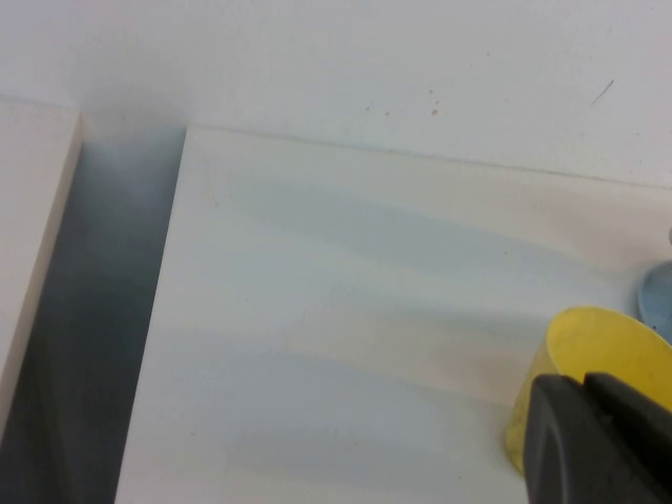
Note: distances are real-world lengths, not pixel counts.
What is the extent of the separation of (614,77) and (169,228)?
0.426 meters

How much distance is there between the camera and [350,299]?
0.462 m

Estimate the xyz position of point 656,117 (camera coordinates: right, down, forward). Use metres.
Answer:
(0.315, -0.139, 0.622)

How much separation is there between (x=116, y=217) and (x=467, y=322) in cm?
40.9

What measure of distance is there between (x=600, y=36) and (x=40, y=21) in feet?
1.598

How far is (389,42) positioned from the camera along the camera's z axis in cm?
56.5

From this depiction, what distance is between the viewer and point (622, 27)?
0.561 metres

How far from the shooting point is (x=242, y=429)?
0.362 meters

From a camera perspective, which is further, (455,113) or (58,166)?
(455,113)

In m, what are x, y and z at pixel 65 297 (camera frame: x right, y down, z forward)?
(-0.316, 0.045, 0.756)

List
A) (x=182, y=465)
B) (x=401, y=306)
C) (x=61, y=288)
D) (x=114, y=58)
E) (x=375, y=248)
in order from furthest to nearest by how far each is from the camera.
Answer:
(x=61, y=288), (x=114, y=58), (x=375, y=248), (x=401, y=306), (x=182, y=465)

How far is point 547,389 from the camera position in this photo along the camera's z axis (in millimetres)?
107

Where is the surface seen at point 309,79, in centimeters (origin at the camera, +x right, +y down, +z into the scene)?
(-2.2, -16.7, 58.6)

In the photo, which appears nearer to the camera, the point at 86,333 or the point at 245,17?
the point at 245,17

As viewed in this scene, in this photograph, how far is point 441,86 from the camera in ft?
1.949

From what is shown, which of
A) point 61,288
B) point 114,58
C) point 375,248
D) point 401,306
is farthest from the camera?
point 61,288

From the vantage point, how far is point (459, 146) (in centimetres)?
63.8

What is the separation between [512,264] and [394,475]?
0.239 meters

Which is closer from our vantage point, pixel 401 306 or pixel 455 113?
pixel 401 306

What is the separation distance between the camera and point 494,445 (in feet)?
1.268

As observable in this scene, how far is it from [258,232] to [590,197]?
0.349m

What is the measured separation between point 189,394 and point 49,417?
627 mm

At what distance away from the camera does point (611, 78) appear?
59.3 centimetres
